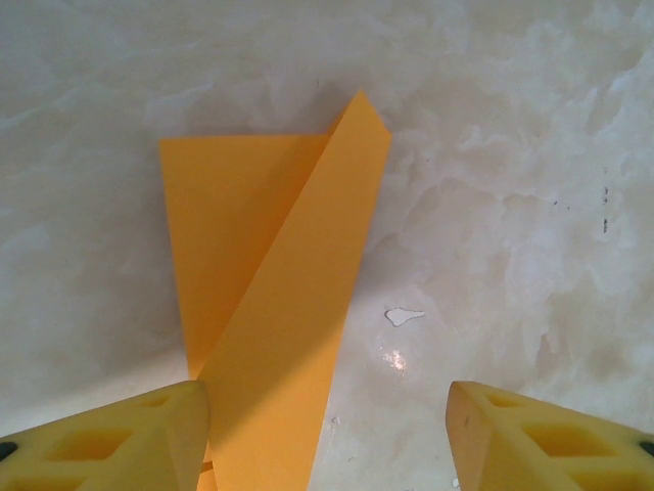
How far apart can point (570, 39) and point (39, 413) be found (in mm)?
239

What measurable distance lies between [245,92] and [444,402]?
0.446 feet

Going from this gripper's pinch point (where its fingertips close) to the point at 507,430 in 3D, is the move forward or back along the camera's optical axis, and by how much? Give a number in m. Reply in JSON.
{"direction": "back", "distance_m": 0.025}

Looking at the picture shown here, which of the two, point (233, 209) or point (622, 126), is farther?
point (622, 126)

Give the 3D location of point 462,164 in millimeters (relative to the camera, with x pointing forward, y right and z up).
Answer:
(156, 53, 33)

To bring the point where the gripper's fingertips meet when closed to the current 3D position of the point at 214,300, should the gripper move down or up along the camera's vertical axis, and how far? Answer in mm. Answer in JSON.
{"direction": "up", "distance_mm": 20}

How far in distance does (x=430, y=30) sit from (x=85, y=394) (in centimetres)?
16.7

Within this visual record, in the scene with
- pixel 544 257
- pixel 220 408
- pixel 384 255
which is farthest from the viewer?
pixel 544 257

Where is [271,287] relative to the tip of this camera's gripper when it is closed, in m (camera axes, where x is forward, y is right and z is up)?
(0.019, -0.016, 0.025)

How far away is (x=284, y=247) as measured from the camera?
0.113 m

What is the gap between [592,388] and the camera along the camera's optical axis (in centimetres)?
18.9

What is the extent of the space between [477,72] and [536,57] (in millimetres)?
32

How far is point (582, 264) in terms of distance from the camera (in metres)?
0.182

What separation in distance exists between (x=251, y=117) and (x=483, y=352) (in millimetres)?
128

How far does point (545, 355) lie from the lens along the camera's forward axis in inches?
6.98

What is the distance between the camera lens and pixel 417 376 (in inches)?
6.08

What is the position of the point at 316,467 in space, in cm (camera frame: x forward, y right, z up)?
(14.2, -0.4, -7.7)

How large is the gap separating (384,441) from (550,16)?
0.185 m

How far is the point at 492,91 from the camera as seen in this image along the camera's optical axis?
0.521ft

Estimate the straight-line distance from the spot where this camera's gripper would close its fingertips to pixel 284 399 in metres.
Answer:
0.031

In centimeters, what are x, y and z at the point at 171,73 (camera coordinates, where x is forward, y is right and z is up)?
(11.8, -4.6, 5.2)

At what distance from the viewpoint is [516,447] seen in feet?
0.206

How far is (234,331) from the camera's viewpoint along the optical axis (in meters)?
0.106

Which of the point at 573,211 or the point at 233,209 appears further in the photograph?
the point at 573,211

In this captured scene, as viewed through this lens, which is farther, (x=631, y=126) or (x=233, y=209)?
(x=631, y=126)

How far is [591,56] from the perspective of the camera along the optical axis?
17.6 centimetres

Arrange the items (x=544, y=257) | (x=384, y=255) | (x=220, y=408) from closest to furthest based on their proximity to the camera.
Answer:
(x=220, y=408) → (x=384, y=255) → (x=544, y=257)
